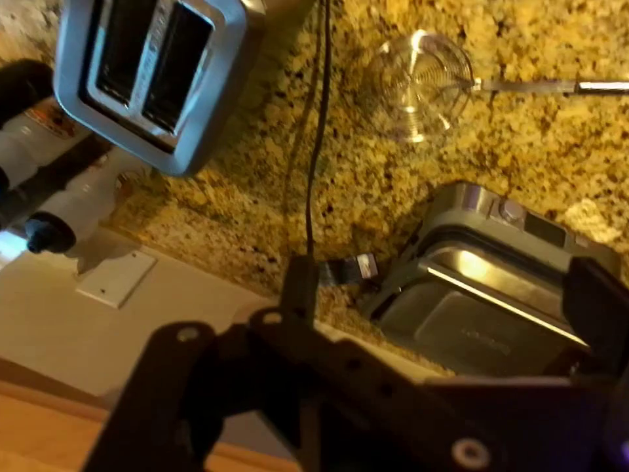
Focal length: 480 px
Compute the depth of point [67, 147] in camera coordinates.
approximately 77.6 centimeters

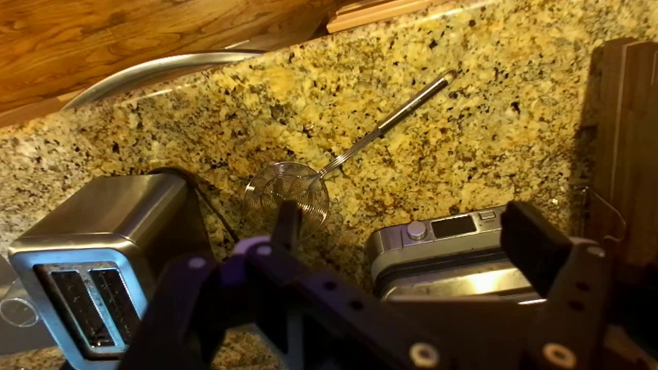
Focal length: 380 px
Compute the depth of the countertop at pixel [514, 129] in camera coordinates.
approximately 58.7 centimeters

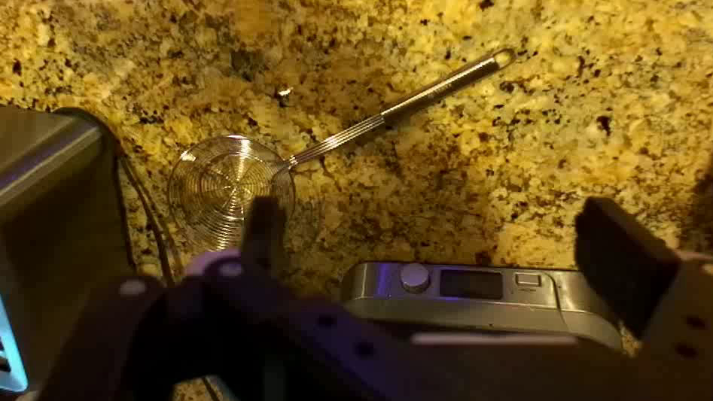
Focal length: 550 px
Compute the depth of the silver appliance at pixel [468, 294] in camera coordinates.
approximately 59.3 centimeters

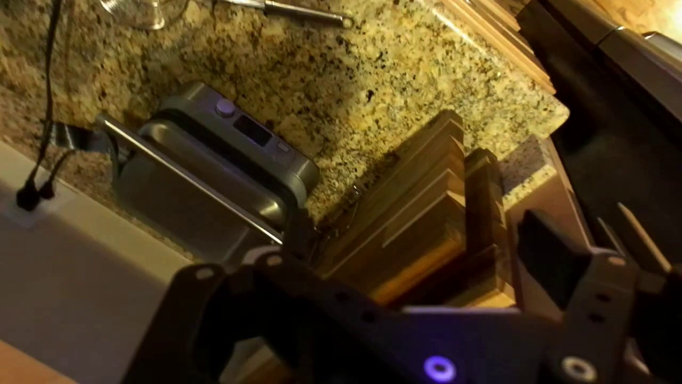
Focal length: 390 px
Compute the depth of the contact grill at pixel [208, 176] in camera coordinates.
approximately 62.1 centimeters

